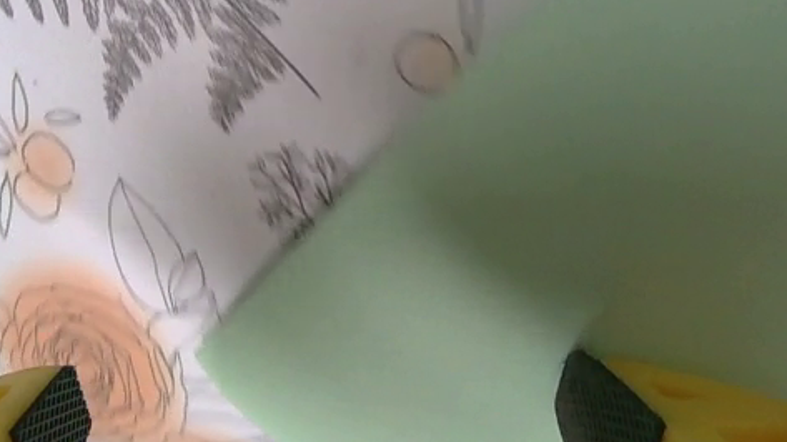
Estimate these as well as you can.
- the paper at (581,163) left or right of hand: Right
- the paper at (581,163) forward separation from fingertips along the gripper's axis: 0.7 cm
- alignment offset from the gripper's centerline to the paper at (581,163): Right 3.4 cm, up 3.3 cm
